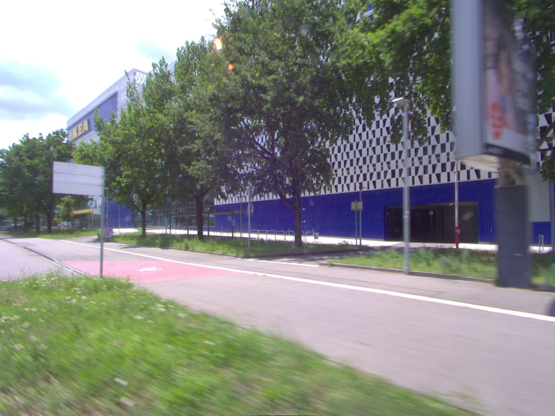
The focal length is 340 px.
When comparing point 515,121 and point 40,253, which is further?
point 40,253

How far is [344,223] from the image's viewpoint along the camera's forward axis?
110 ft

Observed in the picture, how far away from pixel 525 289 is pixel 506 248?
0.89 metres

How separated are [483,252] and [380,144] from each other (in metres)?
16.3

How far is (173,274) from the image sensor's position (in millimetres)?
10770

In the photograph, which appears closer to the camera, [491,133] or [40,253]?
[491,133]

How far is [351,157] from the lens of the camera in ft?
109

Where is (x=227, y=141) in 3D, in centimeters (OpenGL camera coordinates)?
(-259, 333, -1786)

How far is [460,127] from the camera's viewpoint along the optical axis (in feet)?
19.8

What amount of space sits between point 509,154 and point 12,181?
5812cm

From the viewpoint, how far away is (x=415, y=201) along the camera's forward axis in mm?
28658

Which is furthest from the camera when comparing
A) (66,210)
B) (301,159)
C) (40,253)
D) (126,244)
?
(66,210)

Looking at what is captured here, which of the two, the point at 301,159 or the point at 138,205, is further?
the point at 138,205

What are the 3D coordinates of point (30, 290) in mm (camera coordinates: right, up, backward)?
(-4826, -1550, -6696)

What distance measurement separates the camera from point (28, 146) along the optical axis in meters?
49.5

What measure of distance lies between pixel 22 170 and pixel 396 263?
5293 cm

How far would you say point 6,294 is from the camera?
20.6ft

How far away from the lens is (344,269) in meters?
10.4

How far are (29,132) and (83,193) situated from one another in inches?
2141

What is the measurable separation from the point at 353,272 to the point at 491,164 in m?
4.57

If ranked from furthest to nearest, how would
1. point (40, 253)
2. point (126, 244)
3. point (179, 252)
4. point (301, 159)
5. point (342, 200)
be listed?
point (342, 200)
point (126, 244)
point (40, 253)
point (179, 252)
point (301, 159)

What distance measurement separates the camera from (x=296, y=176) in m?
19.7

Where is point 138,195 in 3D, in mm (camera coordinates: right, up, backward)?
(-15226, 1372, -37704)
